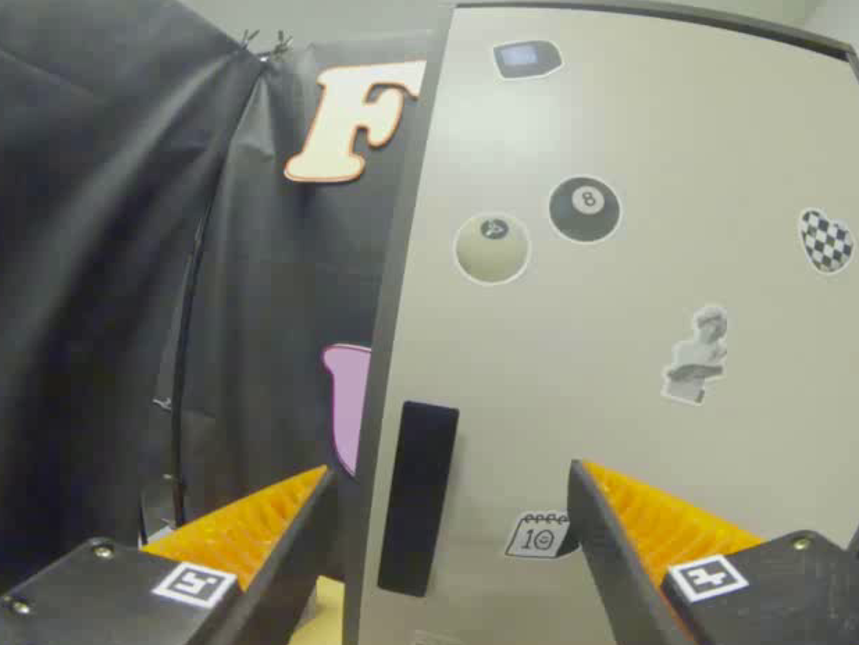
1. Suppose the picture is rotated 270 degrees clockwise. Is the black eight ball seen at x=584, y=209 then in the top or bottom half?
top
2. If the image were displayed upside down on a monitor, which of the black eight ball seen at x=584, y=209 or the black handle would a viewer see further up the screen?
the black handle
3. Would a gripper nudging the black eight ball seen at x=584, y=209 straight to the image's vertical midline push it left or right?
left
